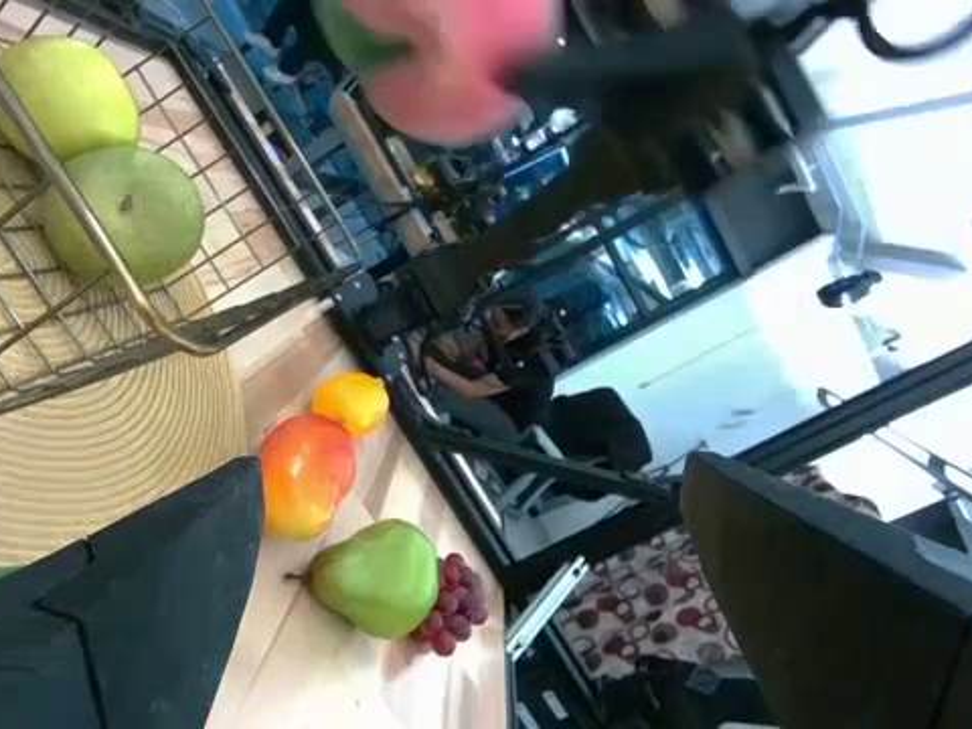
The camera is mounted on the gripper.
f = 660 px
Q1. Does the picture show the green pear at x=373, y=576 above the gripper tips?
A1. no

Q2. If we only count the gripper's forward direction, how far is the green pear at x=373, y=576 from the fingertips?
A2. 0.250 m

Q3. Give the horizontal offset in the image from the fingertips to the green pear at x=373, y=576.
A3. left by 0.036 m

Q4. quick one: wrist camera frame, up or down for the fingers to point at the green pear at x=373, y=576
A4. down

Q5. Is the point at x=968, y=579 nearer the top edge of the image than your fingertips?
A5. no

